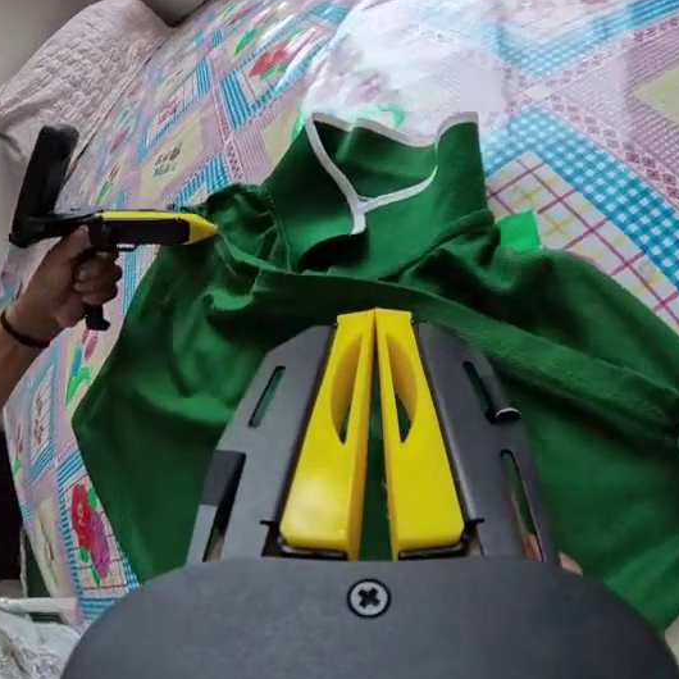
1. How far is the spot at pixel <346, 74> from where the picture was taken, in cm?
38.7 centimeters
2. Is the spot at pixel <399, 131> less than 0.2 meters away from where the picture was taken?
no
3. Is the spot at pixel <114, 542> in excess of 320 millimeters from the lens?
yes
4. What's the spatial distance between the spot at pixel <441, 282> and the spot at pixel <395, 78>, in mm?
279 millimeters
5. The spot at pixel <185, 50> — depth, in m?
0.975 meters
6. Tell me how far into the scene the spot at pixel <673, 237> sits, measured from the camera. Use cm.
16.4 centimeters
